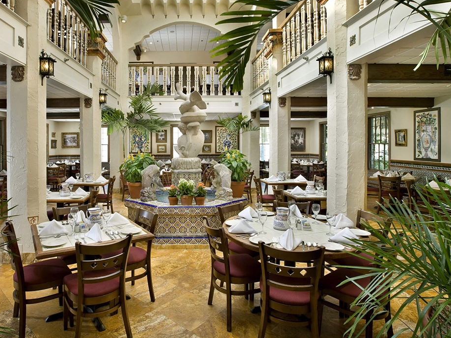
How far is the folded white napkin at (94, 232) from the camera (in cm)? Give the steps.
Edge pixels: (96, 223), (96, 242)
Actual span ≈ 17.0 cm
Span in pixels = 242 − 223 = 19 px
Focal length ≈ 310 px
Distance = focal length × actual span ÷ span in pixels = 310 × 17.0 ÷ 19 = 277.4 cm
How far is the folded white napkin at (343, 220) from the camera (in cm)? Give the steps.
Edge pixels: (332, 222), (353, 223)
Actual span ≈ 20.3 cm
Span in pixels = √((353 − 332)² + (223 − 222)²) = 21 px
Distance = focal length × actual span ÷ span in pixels = 310 × 20.3 ÷ 21 = 299.7 cm
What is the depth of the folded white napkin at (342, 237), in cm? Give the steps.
Edge pixels: (329, 239), (357, 245)
Actual span ≈ 23.5 cm
Span in pixels = √((357 − 329)² + (245 − 239)²) = 29 px
Distance = focal length × actual span ÷ span in pixels = 310 × 23.5 ÷ 29 = 251.2 cm
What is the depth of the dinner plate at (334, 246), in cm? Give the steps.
Edge pixels: (320, 245), (344, 247)
Actual span ≈ 19.2 cm
Span in pixels = √((344 − 320)² + (247 − 245)²) = 24 px
Distance = focal length × actual span ÷ span in pixels = 310 × 19.2 ÷ 24 = 248.0 cm
